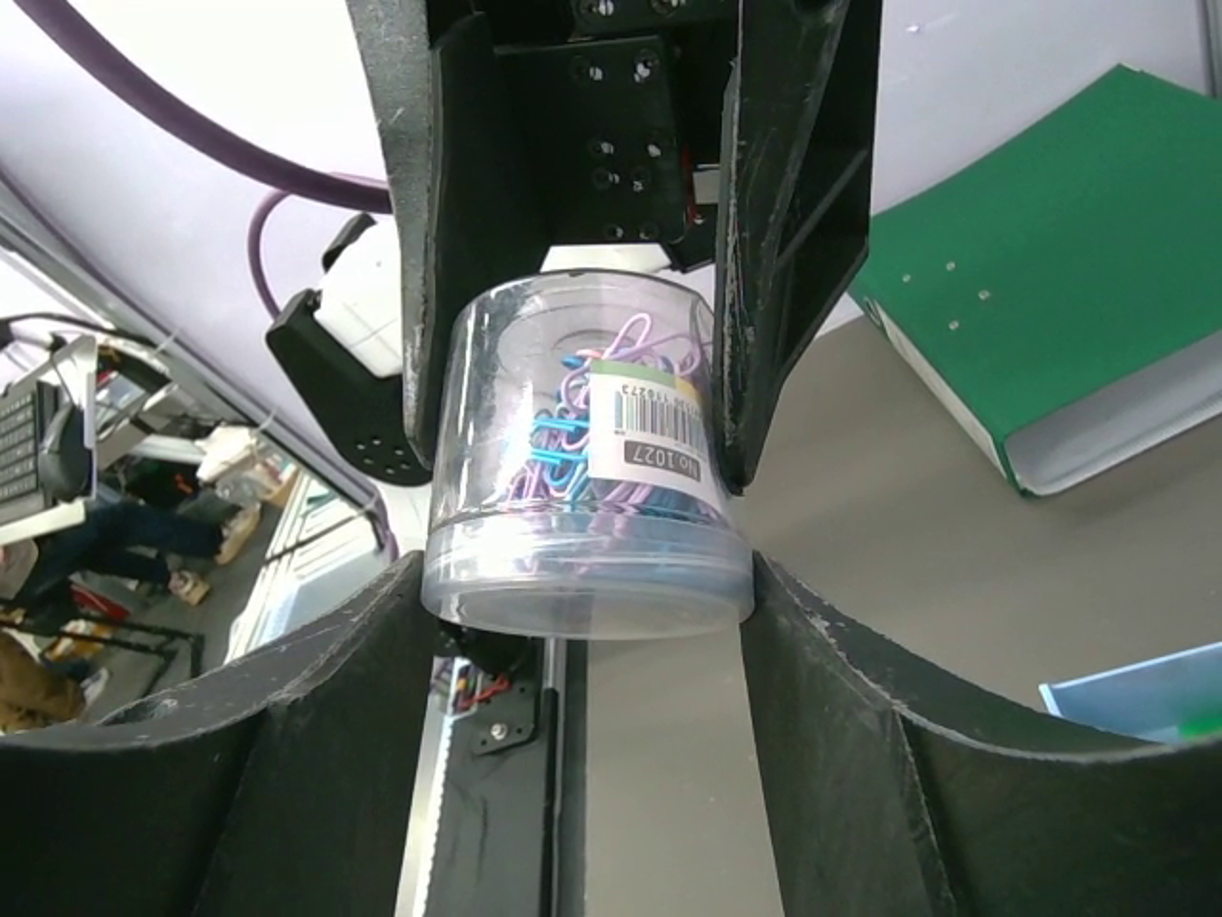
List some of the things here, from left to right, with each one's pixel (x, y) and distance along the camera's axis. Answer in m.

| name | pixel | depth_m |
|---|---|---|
| black keyboard | [25, 419] | 0.777 |
| black computer mouse | [65, 463] | 0.727 |
| light blue box | [1150, 700] | 0.375 |

